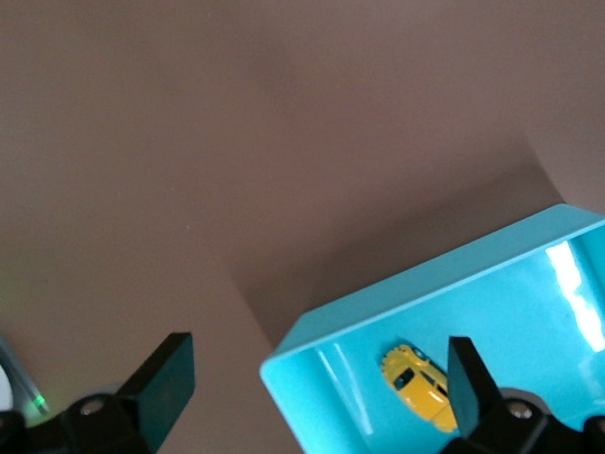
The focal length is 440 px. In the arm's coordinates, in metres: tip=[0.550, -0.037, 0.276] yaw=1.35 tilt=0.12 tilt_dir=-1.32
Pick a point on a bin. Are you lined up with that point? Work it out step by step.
Bin: pixel (463, 266)
Spot straight below the gripper: (368, 199)
Error right in the image ≈ 0.082 m
Error up in the image ≈ -0.042 m
Image right, in the arm's axes = (cos(yaw), sin(yaw)) = (cos(1.35), sin(1.35)) = (0.219, 0.976)
Image up, in the arm's axes = (-sin(yaw), cos(yaw)) = (-0.976, 0.219)
Move = error right · image right + error up · image up = 0.082 · (0.219, 0.976) + (-0.042) · (-0.976, 0.219) = (0.059, 0.071) m
Goal = tip + move = (0.550, -0.037) + (0.059, 0.071) = (0.609, 0.034) m
Length of the move = √(0.059² + 0.071²) = 0.092 m
Lined up (within 0.02 m)? 0.092 ≥ 0.02, so no
